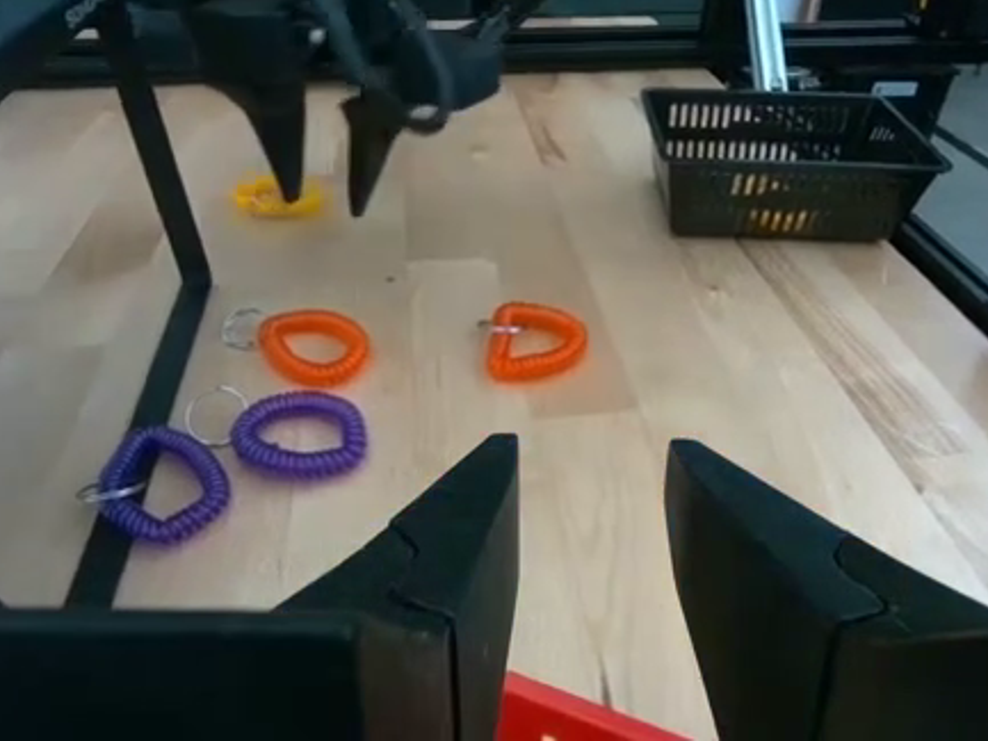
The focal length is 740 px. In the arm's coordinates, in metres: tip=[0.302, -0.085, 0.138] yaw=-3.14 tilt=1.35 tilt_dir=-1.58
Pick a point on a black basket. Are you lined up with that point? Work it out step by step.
Black basket: at (792, 167)
Going straight down, the gripper lands: below the image
Gap right in the image ≈ 0.139 m
Gap up in the image ≈ 0.300 m
Image right, in the arm's axes = (cos(yaw), sin(yaw)) = (cos(-3.14), sin(-3.14)) = (-1.000, -0.002)
Image up, in the arm's axes = (-sin(yaw), cos(yaw)) = (0.002, -1.000)
Move = gap right · image right + gap up · image up = 0.139 · (-1.000, -0.002) + 0.300 · (0.002, -1.000) = (-0.138, -0.300) m
Target = tip + move = (0.302, -0.085) + (-0.138, -0.300) = (0.164, -0.385) m
Length of the move = √((-0.138)² + (-0.300)²) = 0.330 m
Lined up (within 0.02 m)? 0.330 ≥ 0.02, so no
